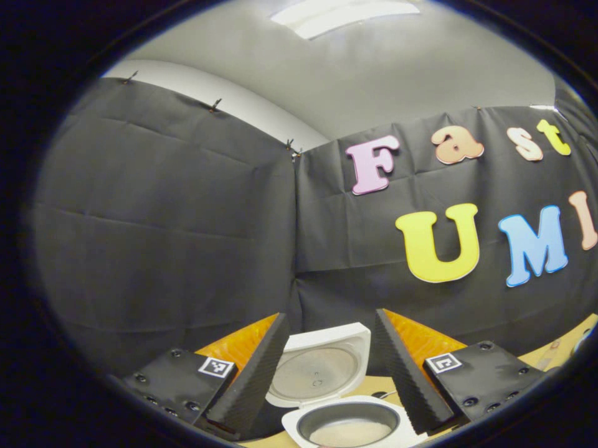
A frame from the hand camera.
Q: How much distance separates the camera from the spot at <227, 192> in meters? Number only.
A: 0.808
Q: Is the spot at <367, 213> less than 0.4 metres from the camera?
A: nope
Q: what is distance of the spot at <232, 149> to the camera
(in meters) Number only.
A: 0.880
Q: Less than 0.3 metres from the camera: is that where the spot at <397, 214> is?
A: nope
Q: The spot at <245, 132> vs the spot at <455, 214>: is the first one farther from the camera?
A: yep
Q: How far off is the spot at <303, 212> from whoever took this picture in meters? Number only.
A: 1.071
